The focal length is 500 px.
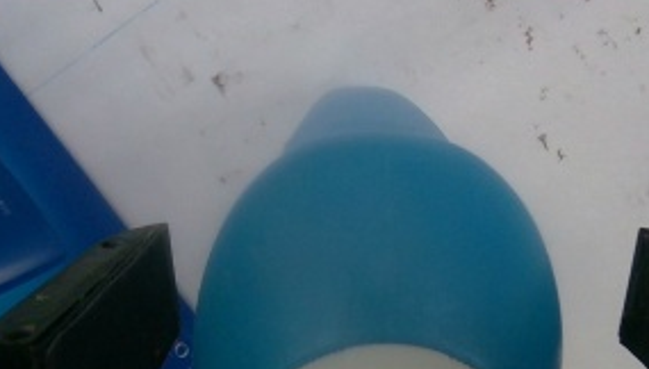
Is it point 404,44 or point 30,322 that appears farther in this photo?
point 404,44

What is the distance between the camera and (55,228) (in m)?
0.19

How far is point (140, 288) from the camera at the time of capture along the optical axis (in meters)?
0.09

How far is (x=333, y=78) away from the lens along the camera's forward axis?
0.22 meters

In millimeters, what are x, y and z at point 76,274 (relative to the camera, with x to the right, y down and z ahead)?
(-39, 14, 79)

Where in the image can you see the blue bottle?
(379, 247)

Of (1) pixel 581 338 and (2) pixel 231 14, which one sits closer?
(2) pixel 231 14

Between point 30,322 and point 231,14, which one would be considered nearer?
point 30,322

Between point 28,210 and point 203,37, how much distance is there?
9.6 cm

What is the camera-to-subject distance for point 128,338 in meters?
0.08

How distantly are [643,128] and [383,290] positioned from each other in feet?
0.70

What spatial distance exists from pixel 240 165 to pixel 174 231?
0.04 m

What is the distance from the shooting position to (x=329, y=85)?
0.717 feet

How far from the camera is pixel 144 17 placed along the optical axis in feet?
0.70

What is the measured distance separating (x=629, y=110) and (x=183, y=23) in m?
0.20

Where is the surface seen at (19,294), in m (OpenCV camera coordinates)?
(-0.095, 0.035, 0.156)

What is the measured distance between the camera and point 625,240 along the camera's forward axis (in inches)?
9.41

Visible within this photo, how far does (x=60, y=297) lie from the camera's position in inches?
2.80
